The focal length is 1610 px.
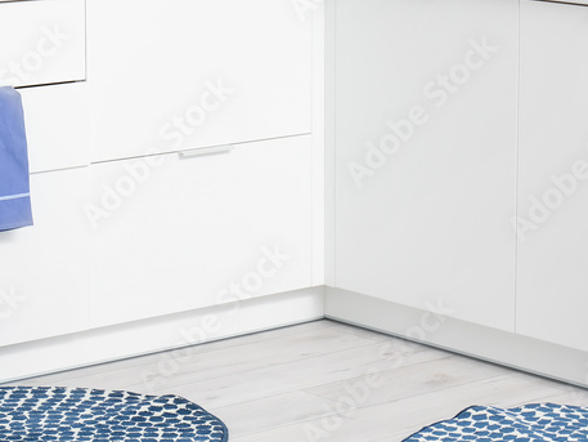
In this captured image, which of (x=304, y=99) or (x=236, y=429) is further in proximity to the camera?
(x=304, y=99)

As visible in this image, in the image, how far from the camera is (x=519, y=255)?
3361 millimetres

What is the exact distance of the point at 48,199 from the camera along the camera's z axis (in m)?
3.31

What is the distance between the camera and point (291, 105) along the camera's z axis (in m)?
3.67

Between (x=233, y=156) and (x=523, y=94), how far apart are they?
688mm

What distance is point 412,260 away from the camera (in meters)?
3.59

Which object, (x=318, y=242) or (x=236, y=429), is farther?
(x=318, y=242)

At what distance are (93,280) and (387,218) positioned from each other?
2.26ft

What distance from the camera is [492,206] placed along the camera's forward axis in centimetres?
340

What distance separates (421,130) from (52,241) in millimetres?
838

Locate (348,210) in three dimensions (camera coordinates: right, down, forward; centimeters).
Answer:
(13, -2, 374)

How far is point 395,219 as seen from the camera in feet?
11.9

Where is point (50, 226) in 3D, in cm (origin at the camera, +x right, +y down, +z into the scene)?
(-50, 1, 332)

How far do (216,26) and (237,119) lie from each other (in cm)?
22

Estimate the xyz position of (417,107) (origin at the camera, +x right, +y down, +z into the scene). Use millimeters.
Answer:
(271, -248, 3515)

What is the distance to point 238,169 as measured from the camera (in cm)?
361

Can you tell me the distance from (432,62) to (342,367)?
27.2 inches

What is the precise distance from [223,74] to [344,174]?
399 mm

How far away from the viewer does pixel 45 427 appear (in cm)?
309

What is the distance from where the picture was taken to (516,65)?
3.28 m
